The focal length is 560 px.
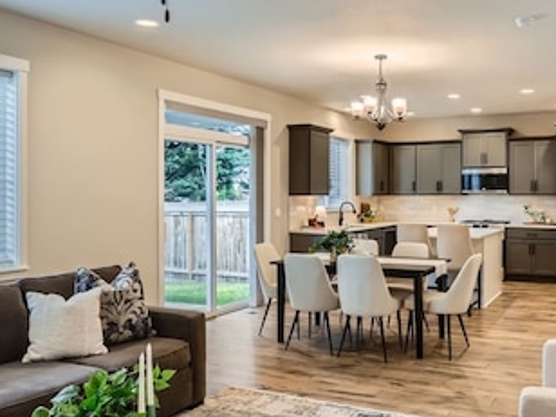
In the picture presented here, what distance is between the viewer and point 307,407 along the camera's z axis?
3.64m

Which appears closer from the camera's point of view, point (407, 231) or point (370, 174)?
point (407, 231)

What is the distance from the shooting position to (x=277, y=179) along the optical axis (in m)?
7.12

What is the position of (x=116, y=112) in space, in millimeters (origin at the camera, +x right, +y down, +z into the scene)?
(-1333, -815, 5005)

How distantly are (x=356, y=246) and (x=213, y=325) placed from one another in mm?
1732

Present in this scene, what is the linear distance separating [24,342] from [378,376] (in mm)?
2384

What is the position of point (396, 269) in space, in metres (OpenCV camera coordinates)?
(1.06, 0.55, 4.83)

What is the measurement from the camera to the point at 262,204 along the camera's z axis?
22.8 feet

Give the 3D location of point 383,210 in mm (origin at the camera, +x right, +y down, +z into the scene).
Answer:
(1953, 35, 9957)

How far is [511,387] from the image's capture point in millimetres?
3809

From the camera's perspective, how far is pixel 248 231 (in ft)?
23.1

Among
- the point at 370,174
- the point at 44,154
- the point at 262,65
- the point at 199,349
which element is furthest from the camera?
the point at 370,174

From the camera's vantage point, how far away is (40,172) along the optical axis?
4.43 m

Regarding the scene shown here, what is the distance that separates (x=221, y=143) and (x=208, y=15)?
2491mm

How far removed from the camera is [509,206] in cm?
890

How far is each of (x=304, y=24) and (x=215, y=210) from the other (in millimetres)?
2892

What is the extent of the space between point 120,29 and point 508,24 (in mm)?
3009

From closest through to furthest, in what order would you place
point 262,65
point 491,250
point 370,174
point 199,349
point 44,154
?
point 199,349, point 44,154, point 262,65, point 491,250, point 370,174

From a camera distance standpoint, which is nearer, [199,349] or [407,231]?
[199,349]

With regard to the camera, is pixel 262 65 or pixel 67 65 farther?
pixel 262 65

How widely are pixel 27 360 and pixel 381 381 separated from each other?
2305 mm

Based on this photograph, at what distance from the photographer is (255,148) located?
6956mm

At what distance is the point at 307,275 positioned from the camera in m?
4.90
